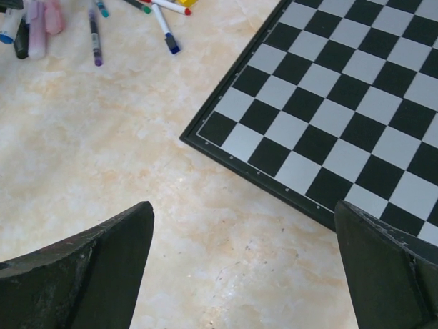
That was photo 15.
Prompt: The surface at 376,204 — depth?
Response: 0.278 m

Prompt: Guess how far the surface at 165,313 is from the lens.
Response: 0.324 m

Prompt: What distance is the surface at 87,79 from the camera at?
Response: 0.476 m

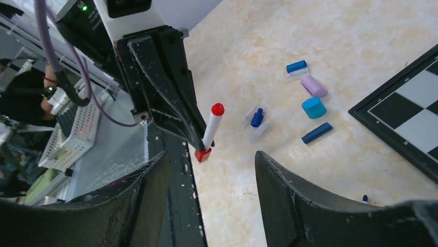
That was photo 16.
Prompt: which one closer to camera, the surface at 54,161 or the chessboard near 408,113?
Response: The chessboard near 408,113

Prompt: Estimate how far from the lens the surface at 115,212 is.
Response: 0.066 m

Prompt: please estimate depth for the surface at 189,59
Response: 0.664 m

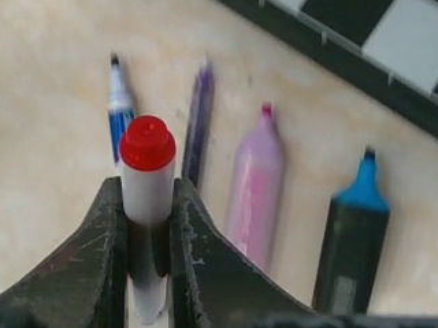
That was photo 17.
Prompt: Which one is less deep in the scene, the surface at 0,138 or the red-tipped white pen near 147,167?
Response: The red-tipped white pen near 147,167

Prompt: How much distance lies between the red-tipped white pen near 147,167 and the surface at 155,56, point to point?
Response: 0.227 m

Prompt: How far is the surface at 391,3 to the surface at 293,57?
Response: 0.055 m

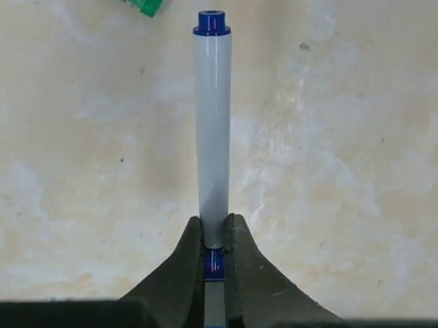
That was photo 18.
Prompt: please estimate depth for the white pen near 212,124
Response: 0.125 m

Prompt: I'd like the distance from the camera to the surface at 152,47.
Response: 0.173 m

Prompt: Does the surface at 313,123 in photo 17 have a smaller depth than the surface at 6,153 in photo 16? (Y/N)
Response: Y

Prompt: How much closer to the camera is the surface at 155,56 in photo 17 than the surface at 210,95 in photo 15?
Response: 0.061 m

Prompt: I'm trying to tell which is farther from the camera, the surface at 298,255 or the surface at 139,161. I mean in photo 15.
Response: The surface at 139,161

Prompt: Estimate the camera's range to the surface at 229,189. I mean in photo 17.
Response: 0.308 m

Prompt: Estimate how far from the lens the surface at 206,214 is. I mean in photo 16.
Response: 0.363 m

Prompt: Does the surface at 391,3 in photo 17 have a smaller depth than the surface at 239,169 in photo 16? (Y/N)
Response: Y

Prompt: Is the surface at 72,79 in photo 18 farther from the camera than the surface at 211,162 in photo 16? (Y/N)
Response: N

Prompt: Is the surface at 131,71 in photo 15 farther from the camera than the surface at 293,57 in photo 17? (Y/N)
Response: Y

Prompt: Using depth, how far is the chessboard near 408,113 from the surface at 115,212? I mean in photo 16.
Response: 0.292 m

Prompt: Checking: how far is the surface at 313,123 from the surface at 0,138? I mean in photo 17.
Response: 0.177 m

